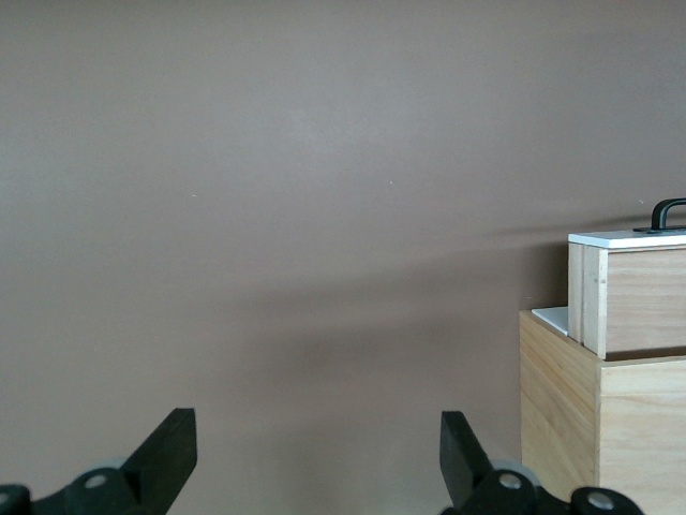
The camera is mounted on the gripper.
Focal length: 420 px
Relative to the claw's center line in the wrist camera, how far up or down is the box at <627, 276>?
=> Around 0.025 m up, I think.
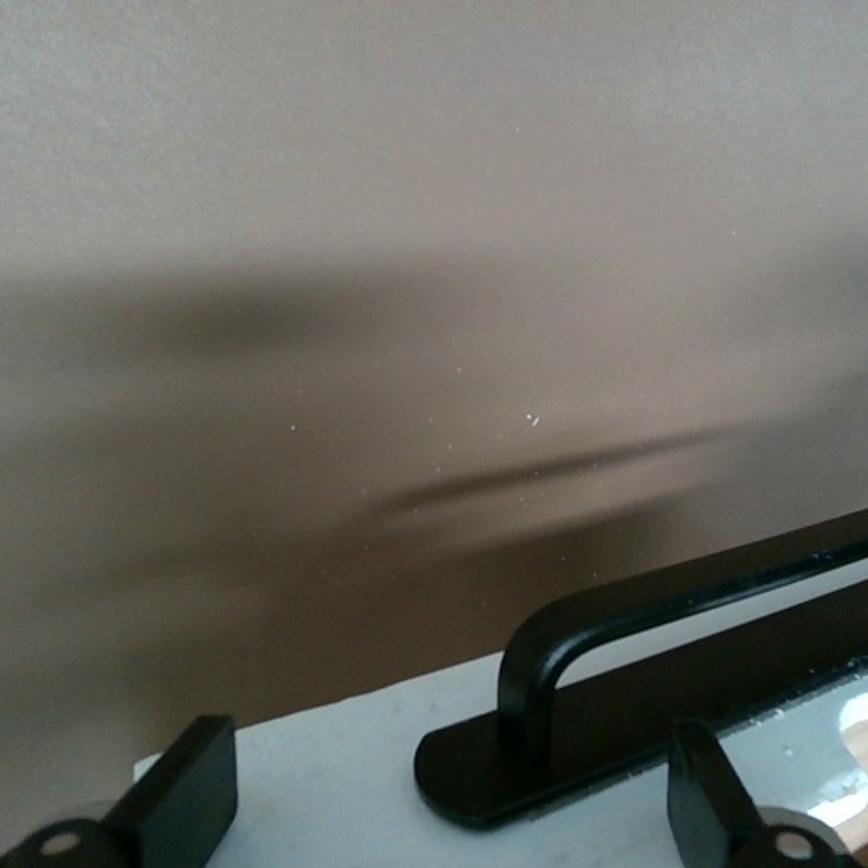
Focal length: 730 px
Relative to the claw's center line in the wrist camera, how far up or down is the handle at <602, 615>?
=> Around 0.023 m up, I think.
